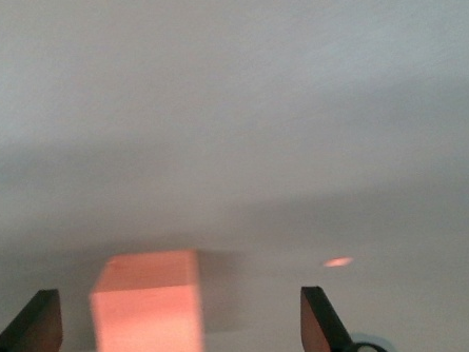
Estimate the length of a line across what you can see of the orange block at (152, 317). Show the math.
Physical size ≈ 6.6 cm
Edge pixels: (94, 322), (201, 314)
Size in pixels = √((201 − 94)² + (322 − 314)²) = 107 px
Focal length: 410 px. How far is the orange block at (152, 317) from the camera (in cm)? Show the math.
Depth = focal length × physical size ÷ size in pixels = 410 × 6.6 ÷ 107 = 25.3 cm
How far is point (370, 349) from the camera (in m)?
0.104
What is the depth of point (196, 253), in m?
0.300
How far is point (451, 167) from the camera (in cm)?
29.9
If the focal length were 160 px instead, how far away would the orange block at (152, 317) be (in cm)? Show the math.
Depth = focal length × physical size ÷ size in pixels = 160 × 6.6 ÷ 107 = 9.9 cm
